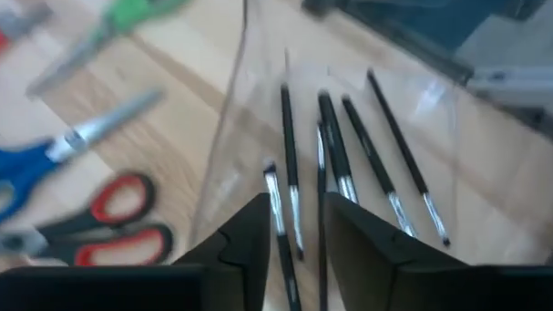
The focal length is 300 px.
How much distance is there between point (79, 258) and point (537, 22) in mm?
410

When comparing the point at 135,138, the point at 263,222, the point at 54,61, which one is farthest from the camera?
the point at 54,61

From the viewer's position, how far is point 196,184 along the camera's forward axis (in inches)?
8.87

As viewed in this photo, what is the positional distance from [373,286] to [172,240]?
0.579 feet

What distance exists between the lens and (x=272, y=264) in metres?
0.205

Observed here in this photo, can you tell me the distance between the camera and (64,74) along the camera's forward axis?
0.260 metres

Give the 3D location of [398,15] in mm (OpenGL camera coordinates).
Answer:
(108, 124, -261)

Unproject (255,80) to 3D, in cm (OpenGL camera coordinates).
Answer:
(-1.8, 6.3, -24.9)

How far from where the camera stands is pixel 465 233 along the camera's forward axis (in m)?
0.206

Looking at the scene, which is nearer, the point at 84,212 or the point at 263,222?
the point at 263,222

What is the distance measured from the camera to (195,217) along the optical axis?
21.8cm

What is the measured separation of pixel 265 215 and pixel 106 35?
270 millimetres

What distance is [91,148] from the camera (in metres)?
0.238

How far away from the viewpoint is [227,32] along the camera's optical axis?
0.265 m

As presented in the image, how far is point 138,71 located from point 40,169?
110mm

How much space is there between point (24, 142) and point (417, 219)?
318 millimetres

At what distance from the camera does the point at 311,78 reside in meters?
0.246

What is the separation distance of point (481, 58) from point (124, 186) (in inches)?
12.07

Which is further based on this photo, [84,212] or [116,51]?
[116,51]

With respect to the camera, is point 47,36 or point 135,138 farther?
point 47,36

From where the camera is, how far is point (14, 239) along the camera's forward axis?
0.215 meters

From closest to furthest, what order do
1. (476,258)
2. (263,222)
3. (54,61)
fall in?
(263,222) < (476,258) < (54,61)

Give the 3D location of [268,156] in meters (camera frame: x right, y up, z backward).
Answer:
(-0.006, -0.001, -0.229)
